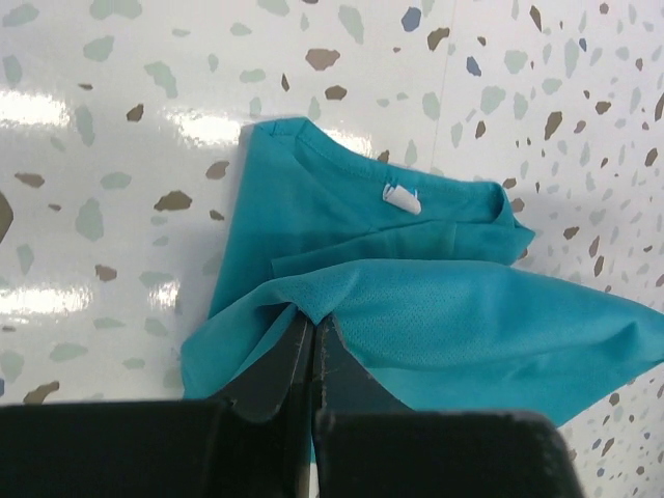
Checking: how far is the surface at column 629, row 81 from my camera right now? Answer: 340 millimeters
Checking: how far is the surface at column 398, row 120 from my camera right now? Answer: 262 millimeters
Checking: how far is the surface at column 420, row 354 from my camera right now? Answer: 166 millimeters
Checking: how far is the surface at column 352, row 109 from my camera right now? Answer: 247 millimeters
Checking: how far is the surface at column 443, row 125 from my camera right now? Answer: 276 millimeters
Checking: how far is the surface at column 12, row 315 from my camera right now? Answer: 201 millimeters
